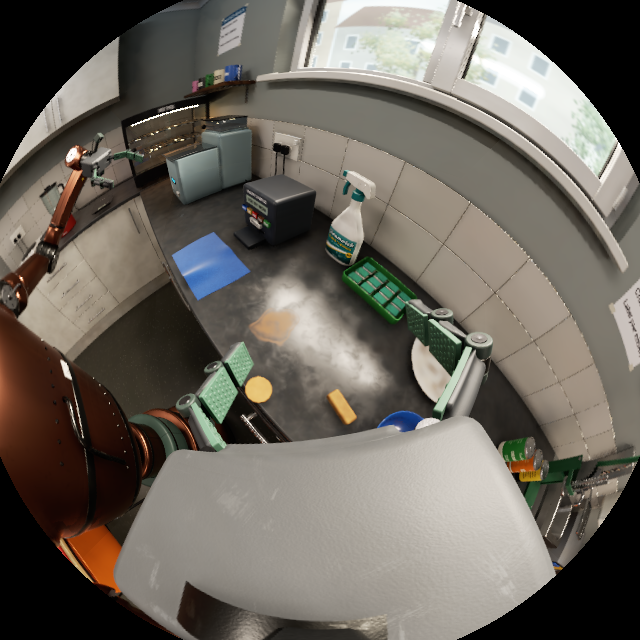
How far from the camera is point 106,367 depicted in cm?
102.0

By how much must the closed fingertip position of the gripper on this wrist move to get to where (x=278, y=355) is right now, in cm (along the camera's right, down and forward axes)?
(-9.4, 6.4, 27.6)

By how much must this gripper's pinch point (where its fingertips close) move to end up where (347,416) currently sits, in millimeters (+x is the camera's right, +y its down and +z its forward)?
(50, 176, 209)

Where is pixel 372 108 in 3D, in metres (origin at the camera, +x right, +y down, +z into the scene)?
(0.148, -0.596, 0.361)

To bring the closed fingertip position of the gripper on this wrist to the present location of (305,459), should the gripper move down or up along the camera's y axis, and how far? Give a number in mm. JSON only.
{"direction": "down", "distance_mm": 19}

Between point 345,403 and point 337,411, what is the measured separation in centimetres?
2.3

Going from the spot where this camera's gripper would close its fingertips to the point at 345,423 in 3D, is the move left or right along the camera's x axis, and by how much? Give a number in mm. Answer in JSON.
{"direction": "right", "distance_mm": 46}

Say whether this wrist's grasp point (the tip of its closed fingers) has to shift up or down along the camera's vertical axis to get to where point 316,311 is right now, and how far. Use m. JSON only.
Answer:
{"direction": "up", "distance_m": 0.034}

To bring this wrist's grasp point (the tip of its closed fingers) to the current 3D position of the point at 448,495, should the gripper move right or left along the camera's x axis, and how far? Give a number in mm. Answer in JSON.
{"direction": "right", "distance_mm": 19}

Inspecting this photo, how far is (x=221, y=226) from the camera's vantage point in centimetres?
63.8

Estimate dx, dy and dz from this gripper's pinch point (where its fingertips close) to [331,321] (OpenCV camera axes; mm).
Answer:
(24, -9, 342)

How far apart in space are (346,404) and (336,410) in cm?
2.3

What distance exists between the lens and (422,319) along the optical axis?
12.9cm

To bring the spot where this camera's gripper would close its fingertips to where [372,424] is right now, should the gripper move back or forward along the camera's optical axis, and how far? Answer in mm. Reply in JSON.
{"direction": "forward", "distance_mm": 229}

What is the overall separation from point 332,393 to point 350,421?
6.8cm

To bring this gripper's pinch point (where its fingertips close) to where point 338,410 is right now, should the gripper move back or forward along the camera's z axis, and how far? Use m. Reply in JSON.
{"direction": "forward", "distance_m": 0.214}

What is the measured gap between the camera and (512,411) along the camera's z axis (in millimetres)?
449

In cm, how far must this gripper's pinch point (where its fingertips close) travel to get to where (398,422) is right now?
34.0

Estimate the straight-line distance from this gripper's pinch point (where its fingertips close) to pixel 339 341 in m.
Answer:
0.323

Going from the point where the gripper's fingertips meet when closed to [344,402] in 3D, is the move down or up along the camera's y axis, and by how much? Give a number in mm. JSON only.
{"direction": "down", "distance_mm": 151}
